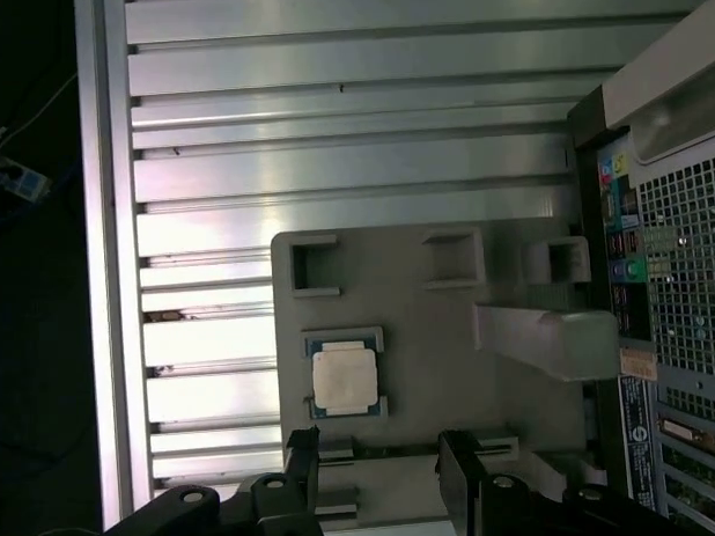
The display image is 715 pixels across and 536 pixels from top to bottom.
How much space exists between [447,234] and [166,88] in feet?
0.759

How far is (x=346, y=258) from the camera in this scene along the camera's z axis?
327 mm

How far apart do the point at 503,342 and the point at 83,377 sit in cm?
115.2

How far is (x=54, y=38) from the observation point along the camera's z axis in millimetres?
1152

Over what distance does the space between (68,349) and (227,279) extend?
1.012m

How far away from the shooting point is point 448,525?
32.4 cm

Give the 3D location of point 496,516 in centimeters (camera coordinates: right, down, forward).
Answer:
(2.9, 5.2, 9.4)

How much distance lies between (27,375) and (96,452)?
254 millimetres

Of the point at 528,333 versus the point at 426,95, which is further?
the point at 426,95

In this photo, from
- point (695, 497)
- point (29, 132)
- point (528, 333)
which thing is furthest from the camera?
point (29, 132)

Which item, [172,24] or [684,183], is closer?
[684,183]

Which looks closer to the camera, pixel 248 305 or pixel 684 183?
pixel 684 183

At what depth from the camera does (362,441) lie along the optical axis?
1.055 feet

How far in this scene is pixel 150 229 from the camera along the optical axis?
330 millimetres

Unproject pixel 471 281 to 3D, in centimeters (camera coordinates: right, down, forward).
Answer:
(7.2, 0.9, 29.0)

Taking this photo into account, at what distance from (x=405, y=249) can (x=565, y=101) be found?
0.551 feet

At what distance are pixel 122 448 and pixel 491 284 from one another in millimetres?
290

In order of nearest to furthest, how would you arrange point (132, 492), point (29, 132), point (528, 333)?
point (528, 333) < point (132, 492) < point (29, 132)

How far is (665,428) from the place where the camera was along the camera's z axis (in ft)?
0.976

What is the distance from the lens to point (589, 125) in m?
0.306

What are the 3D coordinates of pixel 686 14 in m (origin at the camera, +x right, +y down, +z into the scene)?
(0.251, -0.193, 0.350)

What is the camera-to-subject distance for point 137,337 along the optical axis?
0.326 metres

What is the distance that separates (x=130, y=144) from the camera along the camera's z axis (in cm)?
33.4
